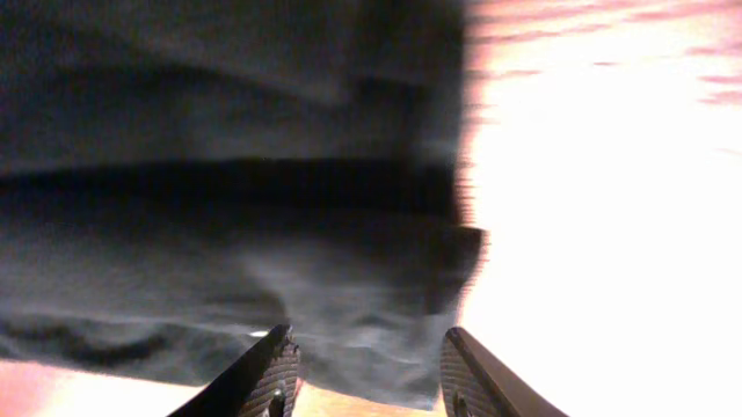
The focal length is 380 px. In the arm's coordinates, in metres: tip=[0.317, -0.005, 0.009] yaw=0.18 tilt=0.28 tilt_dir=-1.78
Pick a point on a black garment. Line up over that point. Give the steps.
Black garment: at (230, 129)
Spot straight below the gripper: (371, 310)
Gap right in the image ≈ -0.030 m
Gap up in the image ≈ 0.051 m
Image right, in the arm's axes = (cos(yaw), sin(yaw)) = (cos(0.18), sin(0.18)) = (0.984, 0.179)
Image up, in the arm's axes = (-sin(yaw), cos(yaw)) = (-0.179, 0.984)
Move = gap right × image right + gap up × image up = -0.030 × (0.984, 0.179) + 0.051 × (-0.179, 0.984) = (-0.039, 0.045) m
New position = tip + move = (0.317, -0.005) + (-0.039, 0.045) = (0.278, 0.040) m
Length of the move = √((-0.039)² + 0.045²) = 0.060 m
Lined up before moving (within 0.02 m)? 0.060 ≥ 0.02, so no
